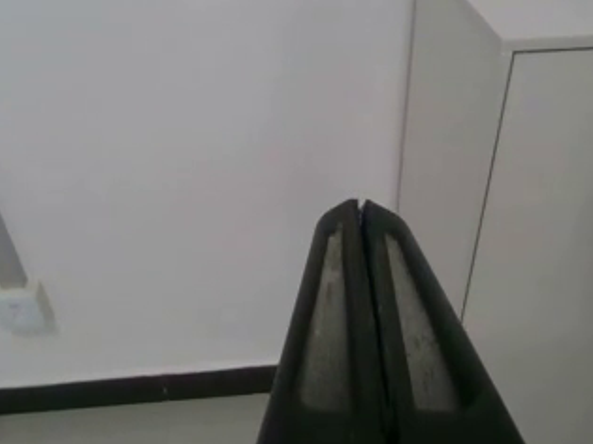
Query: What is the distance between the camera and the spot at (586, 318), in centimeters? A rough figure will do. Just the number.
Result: 60
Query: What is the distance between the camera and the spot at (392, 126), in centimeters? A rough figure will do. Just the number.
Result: 73
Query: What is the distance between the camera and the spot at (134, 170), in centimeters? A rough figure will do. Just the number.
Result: 74
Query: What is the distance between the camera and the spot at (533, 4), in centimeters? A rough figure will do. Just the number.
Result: 46
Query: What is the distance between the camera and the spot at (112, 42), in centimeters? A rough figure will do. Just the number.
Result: 64
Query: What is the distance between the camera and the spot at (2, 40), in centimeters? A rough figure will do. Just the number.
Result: 63
